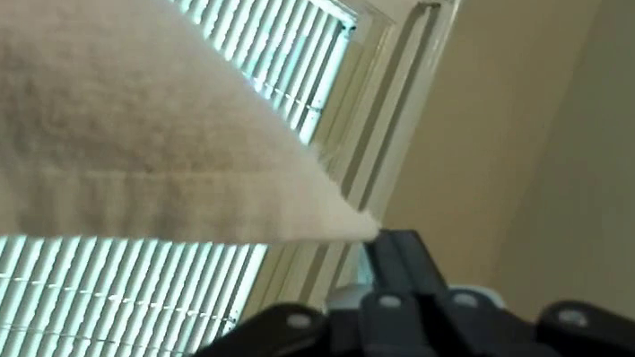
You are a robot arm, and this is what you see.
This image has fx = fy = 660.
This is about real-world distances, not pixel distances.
The distance of point (497, 291) from point (446, 164) is about 9.8 in.
distance from point (490, 249) to point (404, 334) is roughly 40.7 in
Point (550, 73) and point (337, 343) sit about 42.4 in from each other.
The picture puts point (337, 343) at a depth of 4.8 in.
As far as I can tell, point (550, 73) is 43.7 in from the camera.
From where the picture was taken, point (497, 291) is about 43.6 in away.
From the camera's viewpoint, the farther of point (446, 164) and point (80, 257) is point (446, 164).
In this image, the depth of point (404, 334) is roughly 4.6 in.
